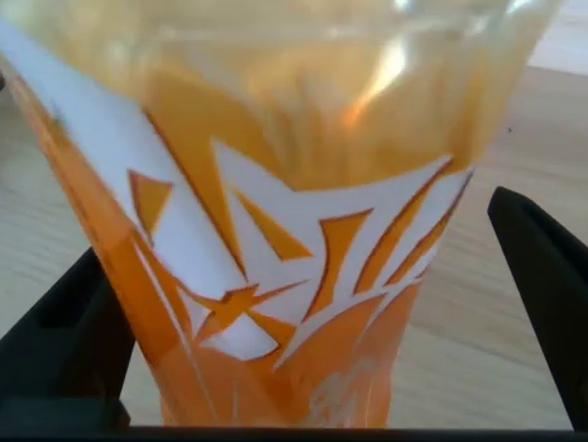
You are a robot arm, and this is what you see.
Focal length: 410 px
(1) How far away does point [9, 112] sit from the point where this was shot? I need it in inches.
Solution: Around 10.6 inches.
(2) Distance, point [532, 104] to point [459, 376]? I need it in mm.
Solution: approx 205 millimeters
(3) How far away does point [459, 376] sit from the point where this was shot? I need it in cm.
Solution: Roughly 15.0 centimeters from the viewpoint.
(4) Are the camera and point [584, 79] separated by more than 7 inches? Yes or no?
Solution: yes
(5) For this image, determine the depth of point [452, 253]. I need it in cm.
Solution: That's 18.8 centimeters.
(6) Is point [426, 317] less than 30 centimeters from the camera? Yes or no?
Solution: yes
